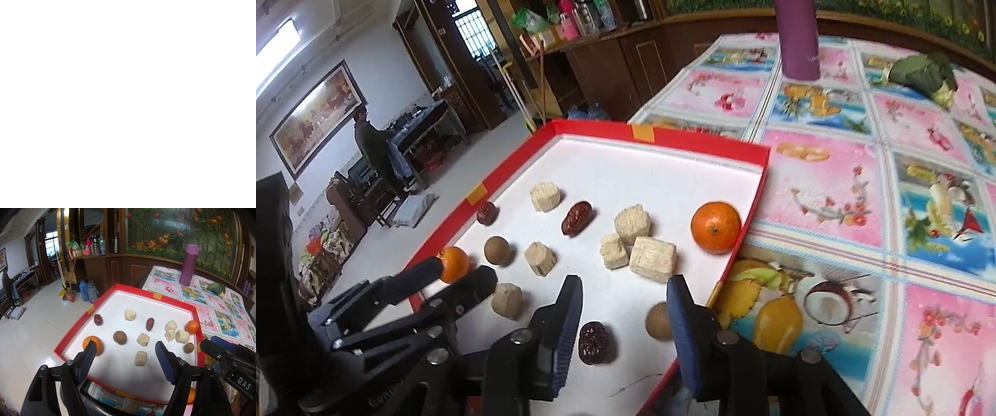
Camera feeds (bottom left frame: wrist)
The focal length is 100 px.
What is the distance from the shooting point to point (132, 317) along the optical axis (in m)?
0.217

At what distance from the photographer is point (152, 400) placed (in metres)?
0.100

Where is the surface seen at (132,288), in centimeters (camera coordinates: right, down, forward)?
(1.4, -6.9, 29.2)

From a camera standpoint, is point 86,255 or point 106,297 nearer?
point 106,297

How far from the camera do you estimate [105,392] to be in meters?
0.114

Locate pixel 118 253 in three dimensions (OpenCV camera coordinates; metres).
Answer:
(-0.131, -0.870, 1.302)

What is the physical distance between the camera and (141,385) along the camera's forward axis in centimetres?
12.2

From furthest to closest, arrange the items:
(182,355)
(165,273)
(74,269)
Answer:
1. (74,269)
2. (165,273)
3. (182,355)

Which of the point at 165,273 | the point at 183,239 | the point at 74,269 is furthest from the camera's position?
the point at 74,269

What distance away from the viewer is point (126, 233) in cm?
107.8

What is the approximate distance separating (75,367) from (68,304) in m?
1.807

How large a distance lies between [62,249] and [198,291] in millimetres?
2150

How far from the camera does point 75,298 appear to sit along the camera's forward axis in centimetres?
170.5

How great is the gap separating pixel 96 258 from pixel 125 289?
1245 millimetres

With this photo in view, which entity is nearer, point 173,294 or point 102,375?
point 102,375

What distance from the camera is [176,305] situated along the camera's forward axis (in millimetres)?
266

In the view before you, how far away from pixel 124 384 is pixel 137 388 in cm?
2.1

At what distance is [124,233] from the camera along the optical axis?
1.060m

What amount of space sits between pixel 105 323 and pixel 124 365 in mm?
100

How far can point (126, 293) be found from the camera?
303mm

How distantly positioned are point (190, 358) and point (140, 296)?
0.700 feet

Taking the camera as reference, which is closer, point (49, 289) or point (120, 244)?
point (120, 244)

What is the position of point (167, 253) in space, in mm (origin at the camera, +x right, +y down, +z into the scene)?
(524, -775, 1089)
